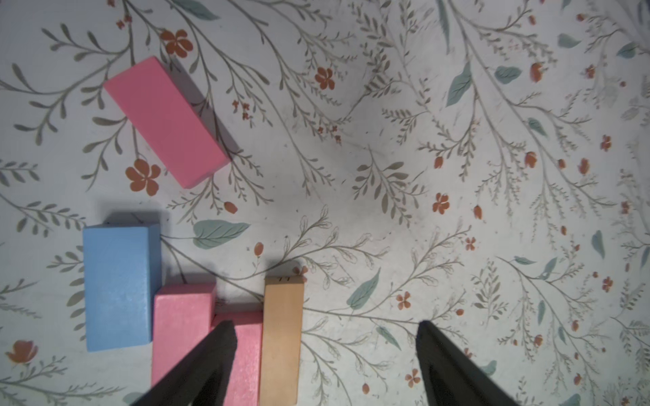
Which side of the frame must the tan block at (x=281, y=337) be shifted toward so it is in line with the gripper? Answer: right
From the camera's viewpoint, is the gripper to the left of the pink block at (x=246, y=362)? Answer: no
